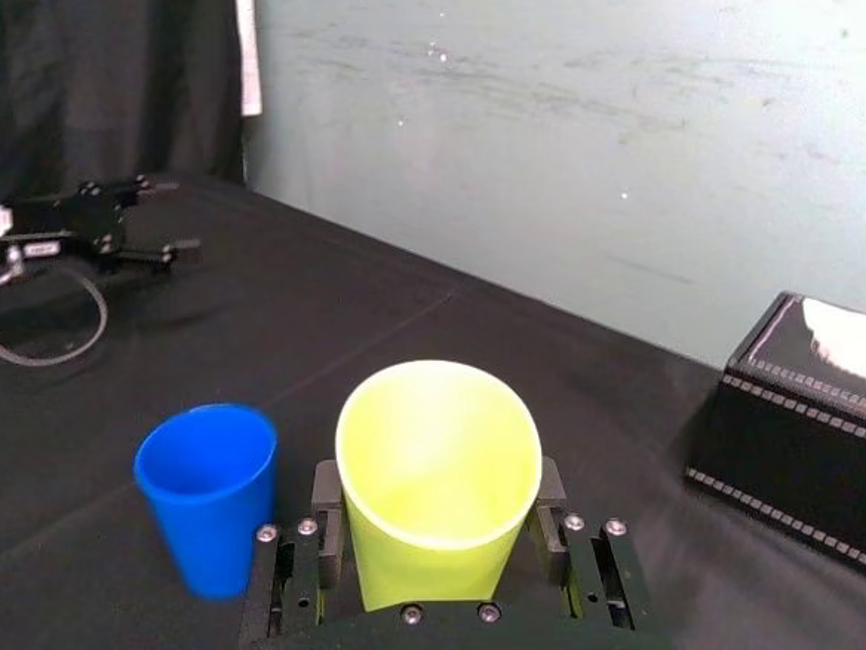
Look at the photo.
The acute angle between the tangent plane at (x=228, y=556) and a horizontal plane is 83 degrees.
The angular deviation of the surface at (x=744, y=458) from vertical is 1 degree.
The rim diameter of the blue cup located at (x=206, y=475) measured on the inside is 60 millimeters.
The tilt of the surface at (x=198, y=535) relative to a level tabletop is 82 degrees.
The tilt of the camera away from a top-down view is 59 degrees.
